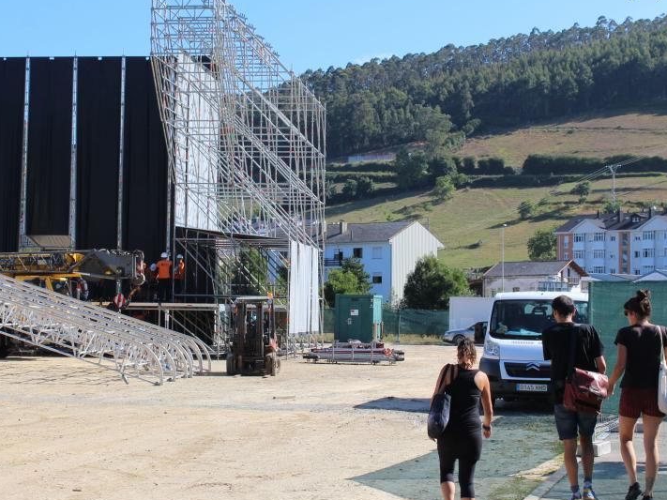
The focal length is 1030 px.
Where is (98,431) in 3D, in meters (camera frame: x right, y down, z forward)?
(-3.28, 2.52, 14.39)

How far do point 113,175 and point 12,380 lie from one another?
14.6 metres

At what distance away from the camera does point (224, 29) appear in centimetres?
3343

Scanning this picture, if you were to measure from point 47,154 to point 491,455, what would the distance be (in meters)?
28.6

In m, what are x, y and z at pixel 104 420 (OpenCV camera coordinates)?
(-3.48, 2.59, 15.71)

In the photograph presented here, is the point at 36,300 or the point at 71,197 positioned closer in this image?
the point at 36,300

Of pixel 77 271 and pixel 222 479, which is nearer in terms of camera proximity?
pixel 222 479

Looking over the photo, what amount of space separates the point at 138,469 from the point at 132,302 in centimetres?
2352

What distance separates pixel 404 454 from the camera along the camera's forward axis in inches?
486

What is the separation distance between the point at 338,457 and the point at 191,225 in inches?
994

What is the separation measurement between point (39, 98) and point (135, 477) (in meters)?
29.3

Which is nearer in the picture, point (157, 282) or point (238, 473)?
point (238, 473)

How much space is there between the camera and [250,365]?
85.2 ft

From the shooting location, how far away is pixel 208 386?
22.1 m

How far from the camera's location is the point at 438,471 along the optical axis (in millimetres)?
10949

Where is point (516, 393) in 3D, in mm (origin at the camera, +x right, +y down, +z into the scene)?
(2961, 2323, 16871)

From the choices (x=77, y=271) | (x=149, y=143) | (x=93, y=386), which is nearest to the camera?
(x=93, y=386)

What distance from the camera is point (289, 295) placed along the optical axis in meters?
33.9

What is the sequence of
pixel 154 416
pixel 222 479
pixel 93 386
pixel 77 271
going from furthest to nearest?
pixel 77 271, pixel 93 386, pixel 154 416, pixel 222 479

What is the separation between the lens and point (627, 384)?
8.81m

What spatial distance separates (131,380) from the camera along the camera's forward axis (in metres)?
23.1

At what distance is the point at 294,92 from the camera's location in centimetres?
3779

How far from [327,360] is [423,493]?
22942 millimetres
